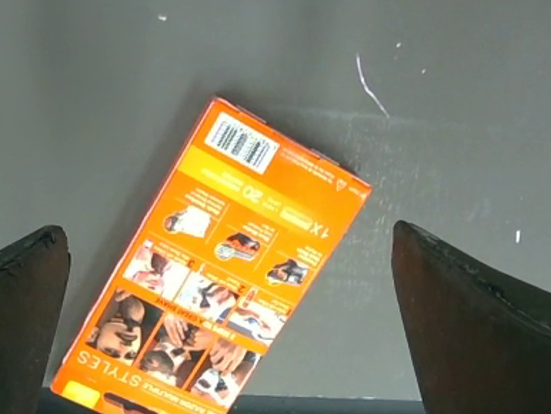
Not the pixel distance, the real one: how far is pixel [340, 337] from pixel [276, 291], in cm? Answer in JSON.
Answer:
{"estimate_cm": 7.0}
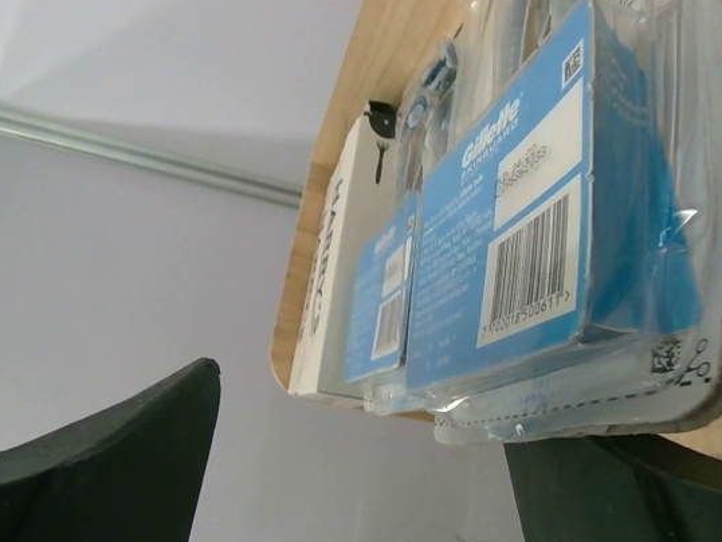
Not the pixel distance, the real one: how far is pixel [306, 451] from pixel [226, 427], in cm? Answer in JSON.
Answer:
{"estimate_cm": 11.9}
